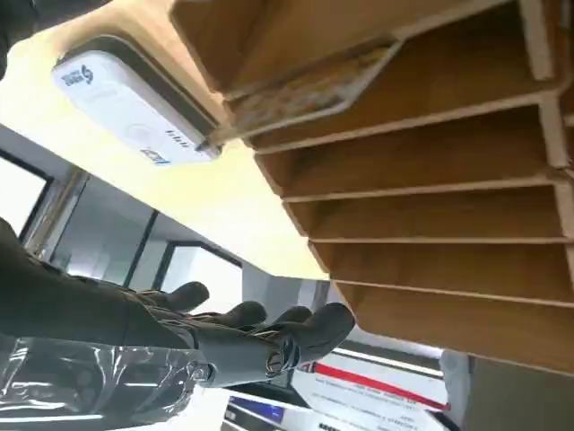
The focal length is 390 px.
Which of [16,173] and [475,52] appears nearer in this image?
[475,52]

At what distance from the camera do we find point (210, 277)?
3.79m

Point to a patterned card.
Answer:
(302, 94)

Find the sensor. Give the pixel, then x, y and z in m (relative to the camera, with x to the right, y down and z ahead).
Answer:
[126,111], at (-0.121, -0.078, 0.282)

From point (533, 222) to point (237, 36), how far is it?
0.13 m

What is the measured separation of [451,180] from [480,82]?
0.101ft

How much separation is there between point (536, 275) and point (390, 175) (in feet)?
0.21

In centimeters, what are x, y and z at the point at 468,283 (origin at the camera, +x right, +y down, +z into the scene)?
(7.1, 2.7, 15.8)

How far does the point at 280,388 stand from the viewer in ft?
4.83

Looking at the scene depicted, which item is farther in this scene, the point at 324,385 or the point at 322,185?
the point at 324,385

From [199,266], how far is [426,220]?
3698mm

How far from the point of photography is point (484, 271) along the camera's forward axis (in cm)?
15.7

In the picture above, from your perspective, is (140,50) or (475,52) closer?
(475,52)

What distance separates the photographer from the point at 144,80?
25.7 cm

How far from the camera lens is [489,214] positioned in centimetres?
14.4

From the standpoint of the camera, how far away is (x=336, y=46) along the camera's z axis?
0.12 m

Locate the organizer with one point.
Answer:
(455, 206)

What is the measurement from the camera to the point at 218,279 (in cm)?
384.3

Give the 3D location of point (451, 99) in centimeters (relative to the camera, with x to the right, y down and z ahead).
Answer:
(4.7, -3.3, 11.6)

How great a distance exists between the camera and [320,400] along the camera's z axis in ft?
24.17
